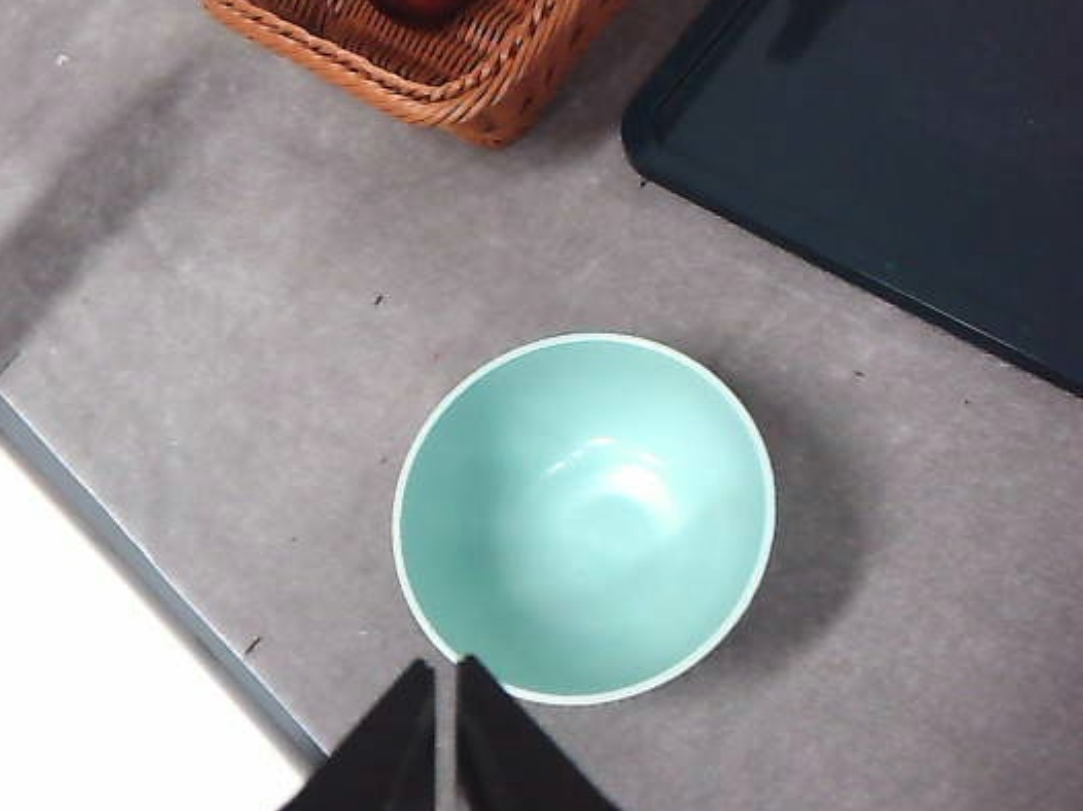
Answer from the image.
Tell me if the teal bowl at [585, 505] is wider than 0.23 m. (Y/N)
N
